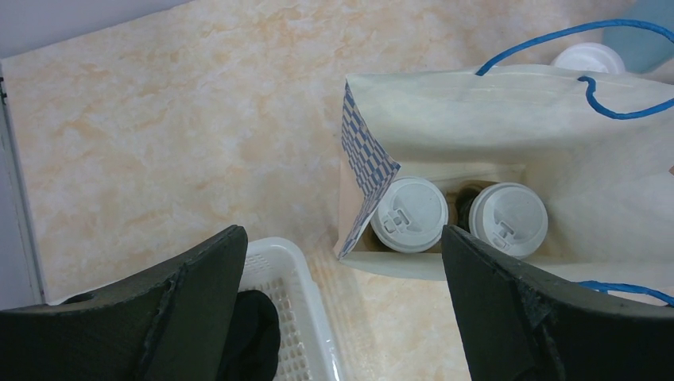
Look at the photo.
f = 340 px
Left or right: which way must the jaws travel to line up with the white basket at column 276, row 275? Left.
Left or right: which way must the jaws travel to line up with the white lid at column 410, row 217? Right.
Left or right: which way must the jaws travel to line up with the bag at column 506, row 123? Right.
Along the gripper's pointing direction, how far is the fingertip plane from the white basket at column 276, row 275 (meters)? 0.13 meters.
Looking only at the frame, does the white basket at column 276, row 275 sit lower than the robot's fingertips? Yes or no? Yes.
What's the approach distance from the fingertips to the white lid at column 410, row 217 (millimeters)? 146 millimeters.
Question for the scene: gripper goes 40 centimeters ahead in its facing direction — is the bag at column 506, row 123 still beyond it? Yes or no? No.
